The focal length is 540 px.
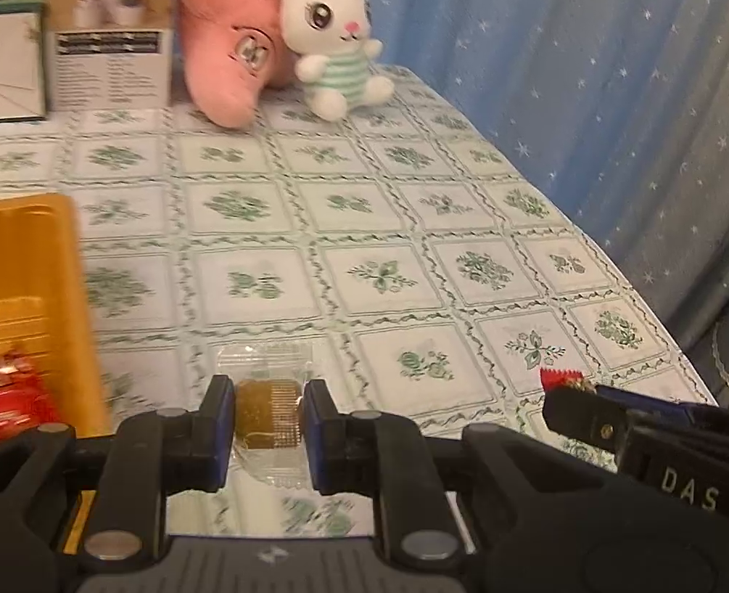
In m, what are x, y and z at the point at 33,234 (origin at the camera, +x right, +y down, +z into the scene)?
(-0.211, -0.038, 0.299)

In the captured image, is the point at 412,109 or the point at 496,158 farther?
the point at 412,109

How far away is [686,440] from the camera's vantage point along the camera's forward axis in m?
0.134

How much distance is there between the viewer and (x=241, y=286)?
381 millimetres

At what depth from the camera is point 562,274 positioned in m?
0.493

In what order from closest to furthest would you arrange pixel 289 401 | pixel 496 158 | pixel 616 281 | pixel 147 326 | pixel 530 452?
1. pixel 530 452
2. pixel 289 401
3. pixel 147 326
4. pixel 616 281
5. pixel 496 158

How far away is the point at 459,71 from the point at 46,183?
2.357ft

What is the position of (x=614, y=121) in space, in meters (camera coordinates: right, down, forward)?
(0.520, -0.338, 0.981)

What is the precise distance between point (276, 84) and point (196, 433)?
1.957 ft

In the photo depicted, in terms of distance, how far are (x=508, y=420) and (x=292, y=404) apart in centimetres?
25.4

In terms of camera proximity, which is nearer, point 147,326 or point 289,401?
point 289,401

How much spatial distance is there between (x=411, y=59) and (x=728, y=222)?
828 mm

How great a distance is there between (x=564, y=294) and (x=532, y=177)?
59.8 cm

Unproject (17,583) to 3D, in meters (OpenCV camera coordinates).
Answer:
(-0.037, 0.034, 0.046)

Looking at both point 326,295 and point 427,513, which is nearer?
point 427,513

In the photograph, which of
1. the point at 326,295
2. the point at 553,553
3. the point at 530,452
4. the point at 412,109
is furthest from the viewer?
the point at 412,109

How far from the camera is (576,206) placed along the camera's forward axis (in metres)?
1.144

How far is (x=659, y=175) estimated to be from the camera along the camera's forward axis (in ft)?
3.532

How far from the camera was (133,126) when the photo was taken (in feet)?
1.640

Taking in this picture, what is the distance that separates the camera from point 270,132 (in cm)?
54.8

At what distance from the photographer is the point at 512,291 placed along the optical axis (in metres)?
0.456

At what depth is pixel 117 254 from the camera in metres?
0.370

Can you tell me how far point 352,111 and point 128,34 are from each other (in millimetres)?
280
